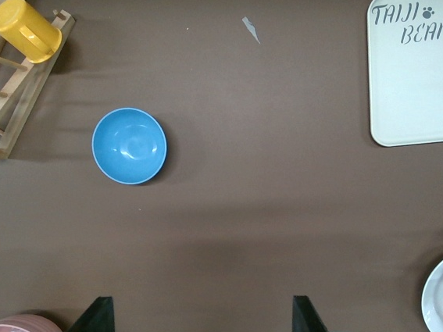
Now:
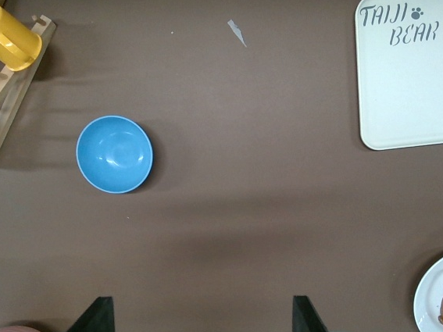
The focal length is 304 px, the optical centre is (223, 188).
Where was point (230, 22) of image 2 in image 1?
[244, 19]
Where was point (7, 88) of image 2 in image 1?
[26, 80]
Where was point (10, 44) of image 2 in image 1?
[33, 36]
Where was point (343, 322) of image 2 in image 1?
[350, 317]
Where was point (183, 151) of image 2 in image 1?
[196, 144]
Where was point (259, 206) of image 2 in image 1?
[270, 200]
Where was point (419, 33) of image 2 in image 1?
[430, 32]
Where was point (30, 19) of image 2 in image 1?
[50, 13]
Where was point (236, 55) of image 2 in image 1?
[249, 51]
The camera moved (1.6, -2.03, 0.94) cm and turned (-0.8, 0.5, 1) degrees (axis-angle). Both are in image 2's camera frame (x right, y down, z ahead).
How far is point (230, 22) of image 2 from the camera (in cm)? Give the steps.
Same point in image 1: (244, 19)
Lens distortion: small
Without the rotation = (244, 19) rotated by (0.8, -0.5, -1) degrees = (238, 13)
Shift in y = 13 - 22 = -9 px, too small to triangulate
Estimated depth ≈ 52.8 cm
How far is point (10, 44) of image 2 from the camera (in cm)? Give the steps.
Same point in image 1: (33, 36)
Lens distortion: small
Without the rotation = (33, 36) rotated by (0.8, -0.5, -1) degrees = (25, 33)
Shift in x = 25 - 10 = 15 px
Pixels from centre = 25 - 223 = -198 px
Depth = (focal length * move right - pixels from centre * move ahead) / shift = (304 * 1.6 - (-198) * 0.94) / 15 = (486.4 - (-186.12)) / 15 = 672.52 / 15 = 44.8 cm
